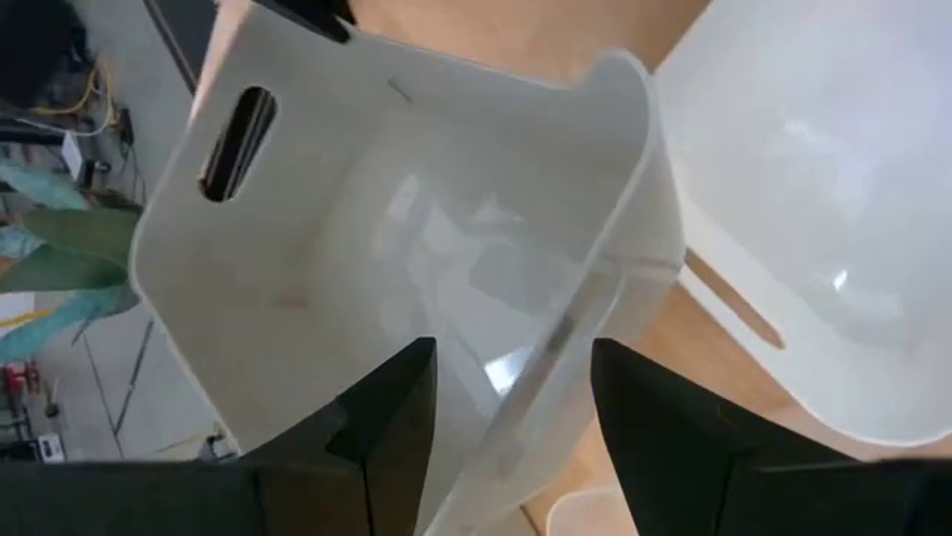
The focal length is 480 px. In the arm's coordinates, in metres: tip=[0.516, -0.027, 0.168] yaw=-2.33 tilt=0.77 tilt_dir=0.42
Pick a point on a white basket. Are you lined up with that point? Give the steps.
White basket: pixel (805, 84)
Going straight down, the gripper lands at: (723, 292)
Error right in the image ~ 0.029 m
Error up in the image ~ 0.088 m
Image right, in the arm's axes = (cos(yaw), sin(yaw)) = (cos(-2.33), sin(-2.33)) = (-0.688, -0.725)
Image up, in the arm's axes = (-sin(yaw), cos(yaw)) = (0.725, -0.688)
Move = error right * image right + error up * image up = 0.029 * (-0.688, -0.725) + 0.088 * (0.725, -0.688) = (0.044, -0.082) m
Target = tip + move = (0.516, -0.027) + (0.044, -0.082) = (0.560, -0.109) m
Length of the move = sqrt(0.044**2 + (-0.082)**2) = 0.093 m
Lined up (within 0.02 m)? 0.093 >= 0.02, so no
